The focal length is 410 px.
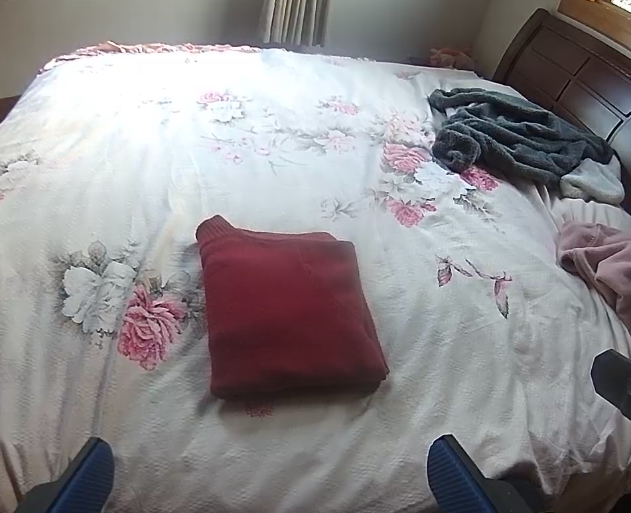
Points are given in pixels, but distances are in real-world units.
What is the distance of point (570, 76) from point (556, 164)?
701mm

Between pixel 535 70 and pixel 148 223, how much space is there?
1821 millimetres

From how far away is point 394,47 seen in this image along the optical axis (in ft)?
6.975

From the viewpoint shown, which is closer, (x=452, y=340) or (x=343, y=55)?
(x=452, y=340)

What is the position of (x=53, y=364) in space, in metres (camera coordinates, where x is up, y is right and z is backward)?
(-0.139, -0.364, -0.473)

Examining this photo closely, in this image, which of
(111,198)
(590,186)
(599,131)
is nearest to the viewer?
(111,198)

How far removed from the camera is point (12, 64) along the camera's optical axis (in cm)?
169.8

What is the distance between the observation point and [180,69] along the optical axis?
131.3 centimetres

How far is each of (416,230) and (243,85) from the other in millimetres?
807

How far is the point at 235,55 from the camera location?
4.827 ft

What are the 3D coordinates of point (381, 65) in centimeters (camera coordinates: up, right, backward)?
(85.0, 30.5, -166.4)

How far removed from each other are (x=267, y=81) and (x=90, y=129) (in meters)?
0.625

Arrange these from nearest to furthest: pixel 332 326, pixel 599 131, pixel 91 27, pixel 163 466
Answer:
1. pixel 163 466
2. pixel 332 326
3. pixel 599 131
4. pixel 91 27

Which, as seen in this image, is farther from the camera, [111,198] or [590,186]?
[590,186]

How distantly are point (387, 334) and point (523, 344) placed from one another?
270mm

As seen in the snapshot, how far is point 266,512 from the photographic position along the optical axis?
42.3cm

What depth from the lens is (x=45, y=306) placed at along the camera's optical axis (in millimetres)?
535

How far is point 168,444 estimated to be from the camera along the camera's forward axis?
449mm

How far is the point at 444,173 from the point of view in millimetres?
1049

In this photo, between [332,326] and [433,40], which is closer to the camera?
[332,326]

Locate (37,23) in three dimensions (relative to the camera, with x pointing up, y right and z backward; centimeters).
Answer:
(138.2, -144.1, -160.8)

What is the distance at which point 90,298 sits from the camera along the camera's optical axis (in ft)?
1.868

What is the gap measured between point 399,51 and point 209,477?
2.340 m
